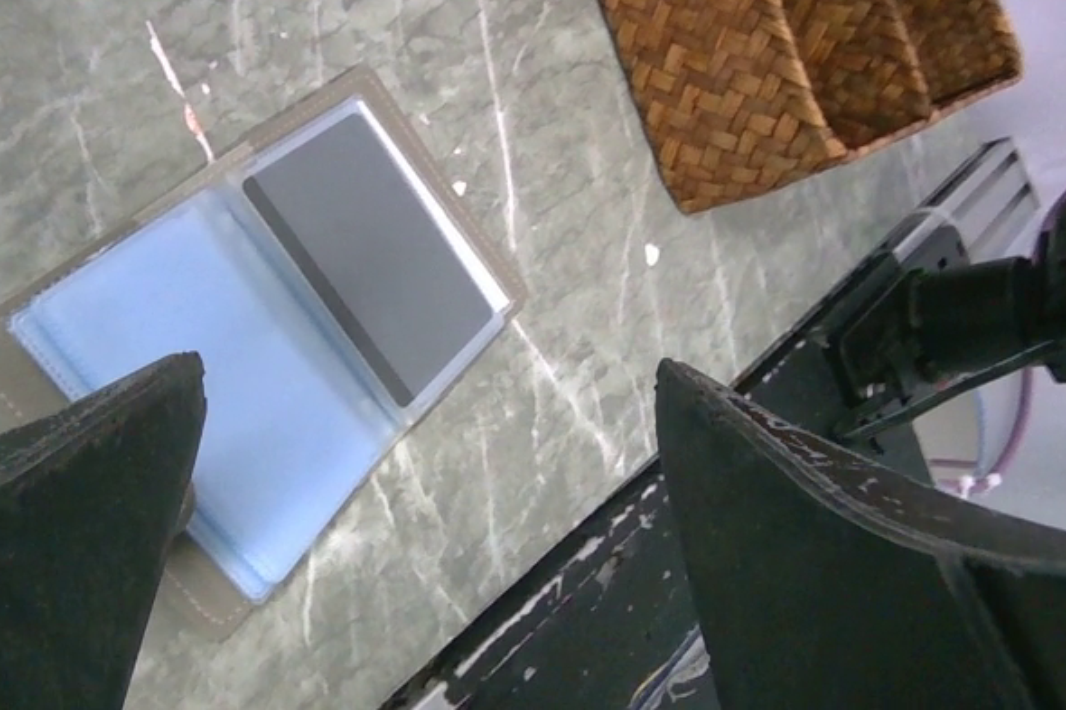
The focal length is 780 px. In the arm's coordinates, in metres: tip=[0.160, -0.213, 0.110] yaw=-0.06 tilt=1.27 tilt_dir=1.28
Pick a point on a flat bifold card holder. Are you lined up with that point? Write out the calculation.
Flat bifold card holder: at (192, 304)
Where the gripper would land if lowered straight down: (249, 418)
Offset right in the image ≈ -0.020 m
Offset up in the image ≈ 0.029 m
Image right, in the arm's axes = (cos(yaw), sin(yaw)) = (cos(-0.06), sin(-0.06)) = (0.998, -0.060)
Image up, in the arm's axes = (-sin(yaw), cos(yaw)) = (0.060, 0.998)
Move = offset right * image right + offset up * image up = -0.020 * (0.998, -0.060) + 0.029 * (0.060, 0.998) = (-0.018, 0.030) m
New position = tip + move = (0.160, -0.213) + (-0.018, 0.030) = (0.142, -0.183) m
Length of the move = sqrt((-0.018)^2 + 0.030^2) = 0.035 m
Lined up (within 0.02 m)? 0.035 >= 0.02, so no
